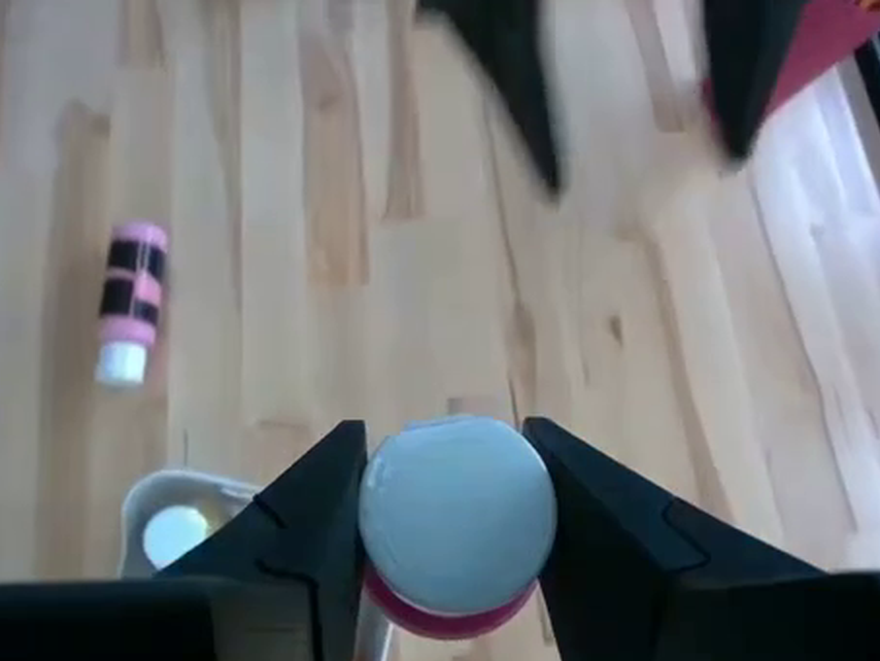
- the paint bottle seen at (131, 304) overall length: 10 centimetres
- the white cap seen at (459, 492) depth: 9 centimetres
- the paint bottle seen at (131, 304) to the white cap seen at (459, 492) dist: 34 centimetres
